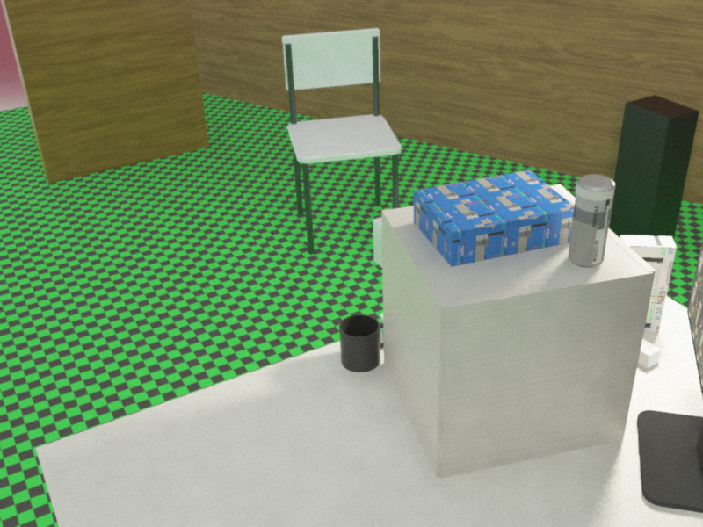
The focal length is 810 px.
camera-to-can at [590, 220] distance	1.18 meters
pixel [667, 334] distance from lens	1.63 meters
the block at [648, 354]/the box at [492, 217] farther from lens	the block
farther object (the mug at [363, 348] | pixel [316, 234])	pixel [316, 234]
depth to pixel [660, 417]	1.41 meters
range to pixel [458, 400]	1.24 meters
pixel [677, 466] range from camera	1.31 meters
